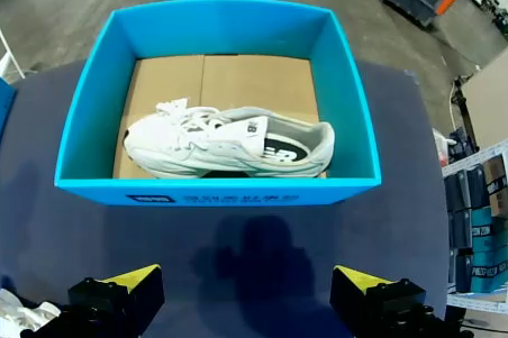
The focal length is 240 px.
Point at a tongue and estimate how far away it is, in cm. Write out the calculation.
Position in the image: (248, 131)
Opposite edges: (213, 129), (265, 136)
Span in the image = √((265 - 213)² + (136 - 129)²) = 52 px
Real span ≈ 6.2 cm
Distance from the camera = focal length · real span / span in the image = 240 · 6.2 / 52 = 28.6 cm
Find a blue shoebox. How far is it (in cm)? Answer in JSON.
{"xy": [206, 26], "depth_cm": 33.5}
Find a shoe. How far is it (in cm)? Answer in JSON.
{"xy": [179, 143], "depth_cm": 27.9}
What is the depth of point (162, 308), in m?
0.31
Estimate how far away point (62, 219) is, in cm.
32.4
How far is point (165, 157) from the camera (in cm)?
29.1
